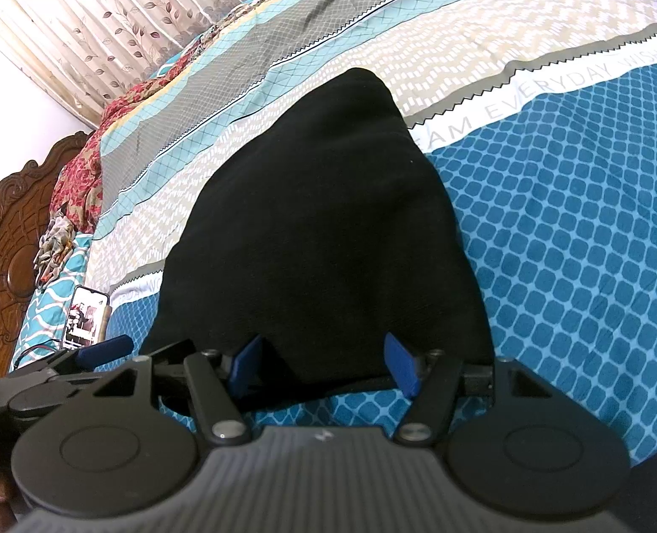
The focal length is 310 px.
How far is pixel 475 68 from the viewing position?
21.5 cm

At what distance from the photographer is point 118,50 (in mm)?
906

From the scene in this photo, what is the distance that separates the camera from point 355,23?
408 millimetres

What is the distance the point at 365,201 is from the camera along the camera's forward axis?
155 mm

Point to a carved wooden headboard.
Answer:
(12,247)

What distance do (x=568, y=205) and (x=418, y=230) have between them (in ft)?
0.28

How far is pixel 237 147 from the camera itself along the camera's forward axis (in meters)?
0.45

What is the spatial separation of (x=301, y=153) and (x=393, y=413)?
15.5 cm

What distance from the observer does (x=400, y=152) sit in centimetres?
16.9

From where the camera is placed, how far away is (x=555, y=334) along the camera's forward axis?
108mm

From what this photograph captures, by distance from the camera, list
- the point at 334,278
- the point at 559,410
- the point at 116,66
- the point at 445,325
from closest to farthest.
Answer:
1. the point at 559,410
2. the point at 445,325
3. the point at 334,278
4. the point at 116,66

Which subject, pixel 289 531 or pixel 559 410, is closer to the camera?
pixel 289 531

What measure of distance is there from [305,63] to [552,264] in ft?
1.64

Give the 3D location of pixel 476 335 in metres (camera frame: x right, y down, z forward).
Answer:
(0.058, 0.027, 0.112)

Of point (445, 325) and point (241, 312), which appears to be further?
point (241, 312)

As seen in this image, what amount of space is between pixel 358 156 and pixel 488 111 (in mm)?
111

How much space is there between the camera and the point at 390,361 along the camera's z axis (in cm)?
11.4

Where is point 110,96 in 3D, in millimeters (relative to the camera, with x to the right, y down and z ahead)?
(-1045, -821, 1086)
